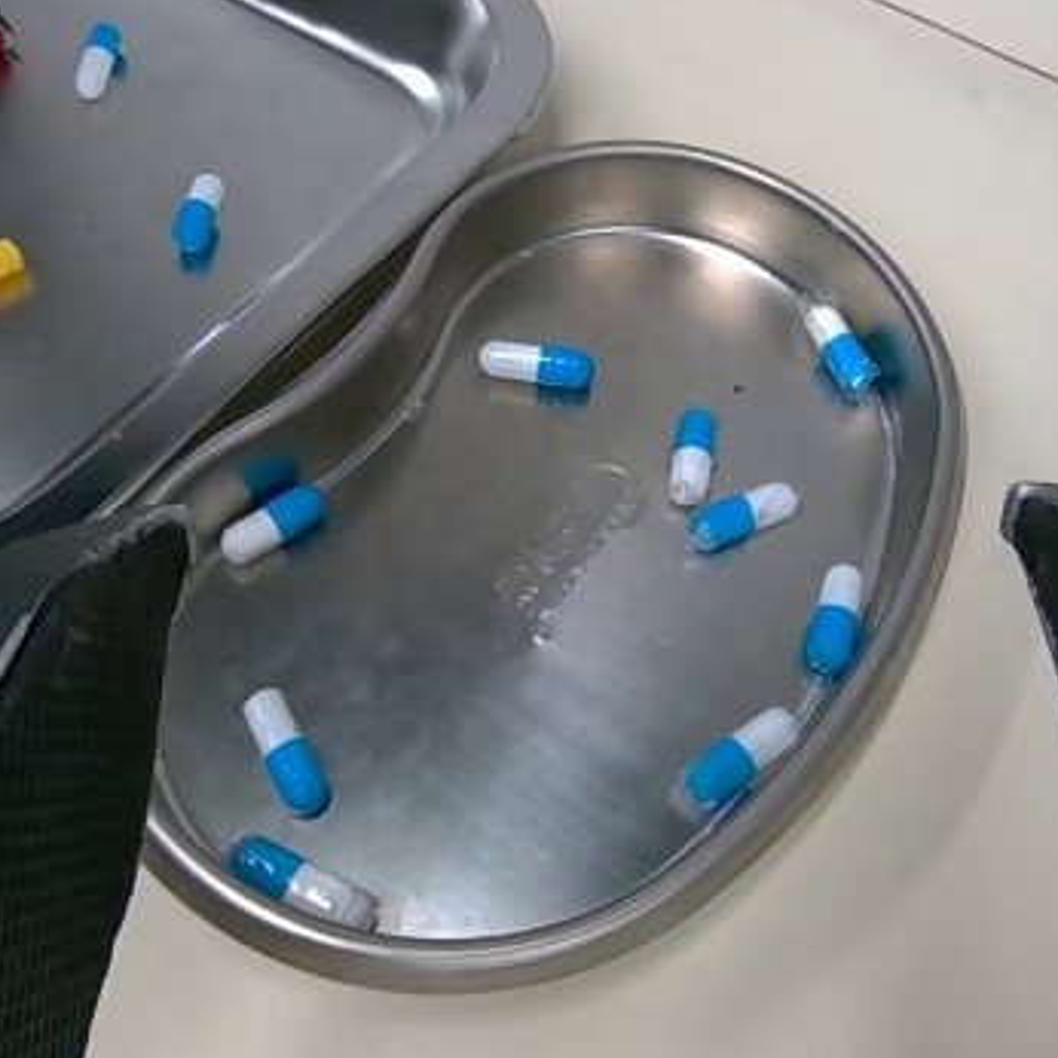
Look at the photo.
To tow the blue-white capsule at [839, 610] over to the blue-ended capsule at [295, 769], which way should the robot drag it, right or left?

left

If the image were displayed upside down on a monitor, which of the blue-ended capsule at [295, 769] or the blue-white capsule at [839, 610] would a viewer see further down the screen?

the blue-white capsule

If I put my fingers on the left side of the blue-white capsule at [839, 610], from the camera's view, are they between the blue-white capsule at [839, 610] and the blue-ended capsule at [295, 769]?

yes

